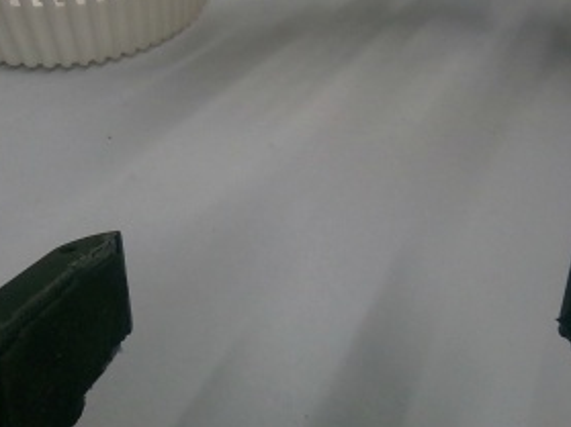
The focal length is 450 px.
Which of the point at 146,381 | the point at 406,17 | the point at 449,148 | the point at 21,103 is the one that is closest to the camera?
the point at 146,381

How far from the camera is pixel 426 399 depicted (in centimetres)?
13.7

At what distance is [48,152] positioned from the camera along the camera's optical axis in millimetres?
177

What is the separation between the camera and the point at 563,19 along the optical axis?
0.331 meters

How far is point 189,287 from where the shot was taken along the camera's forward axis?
0.493 ft

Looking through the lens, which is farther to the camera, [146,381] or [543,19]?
[543,19]

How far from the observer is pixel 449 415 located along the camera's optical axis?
0.442 feet

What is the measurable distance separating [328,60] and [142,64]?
98mm

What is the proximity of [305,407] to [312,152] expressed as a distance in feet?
0.358

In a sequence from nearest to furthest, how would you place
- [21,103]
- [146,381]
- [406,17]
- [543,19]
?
[146,381] < [21,103] < [406,17] < [543,19]

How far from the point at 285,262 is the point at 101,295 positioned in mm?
88

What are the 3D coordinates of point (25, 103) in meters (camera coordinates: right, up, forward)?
(-0.110, 0.047, 0.192)

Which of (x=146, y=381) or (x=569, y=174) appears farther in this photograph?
(x=569, y=174)

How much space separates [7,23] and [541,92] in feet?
0.908

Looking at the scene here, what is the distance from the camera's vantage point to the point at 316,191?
185 mm

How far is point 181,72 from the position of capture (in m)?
0.220

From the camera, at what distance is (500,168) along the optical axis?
21.2 cm

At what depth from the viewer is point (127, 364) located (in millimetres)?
131

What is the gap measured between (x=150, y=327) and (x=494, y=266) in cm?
13.1

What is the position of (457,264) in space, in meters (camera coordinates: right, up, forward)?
(0.068, -0.020, 0.172)

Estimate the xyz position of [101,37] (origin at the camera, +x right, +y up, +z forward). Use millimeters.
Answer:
(-81, 77, 199)

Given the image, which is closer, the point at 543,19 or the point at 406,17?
the point at 406,17

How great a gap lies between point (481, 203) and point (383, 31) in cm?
13.8
